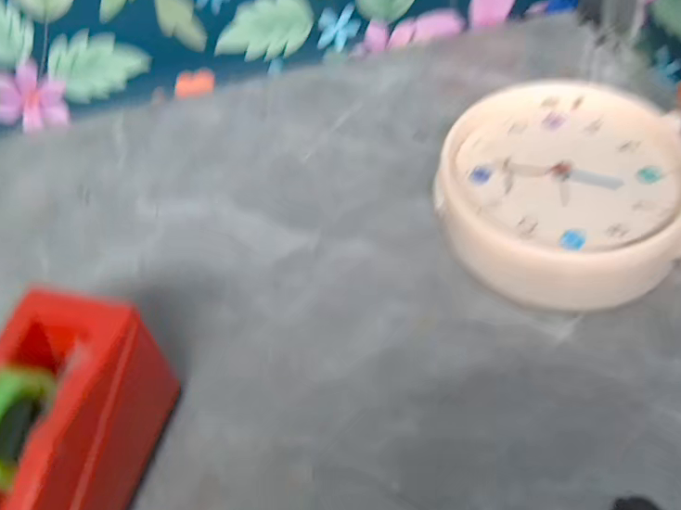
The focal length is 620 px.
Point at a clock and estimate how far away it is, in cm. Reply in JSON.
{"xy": [571, 171], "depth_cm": 31.8}
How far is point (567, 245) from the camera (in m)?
0.287
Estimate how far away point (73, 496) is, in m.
0.237
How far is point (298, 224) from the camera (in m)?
0.372
